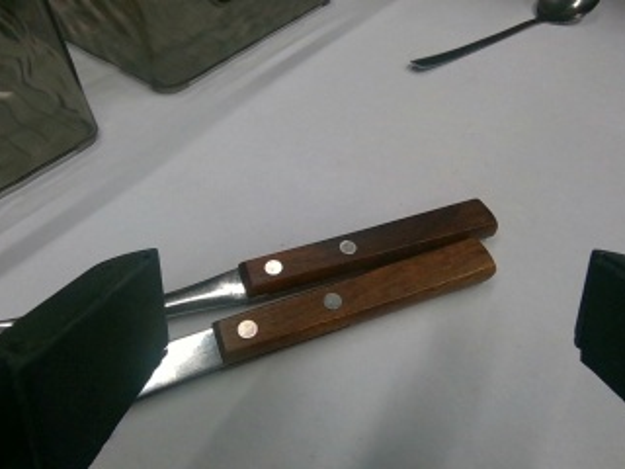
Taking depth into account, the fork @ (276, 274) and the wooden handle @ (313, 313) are 1.8 cm apart.
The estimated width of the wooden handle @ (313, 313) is 1.3 cm.
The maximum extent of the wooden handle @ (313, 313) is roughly 9.8 cm.
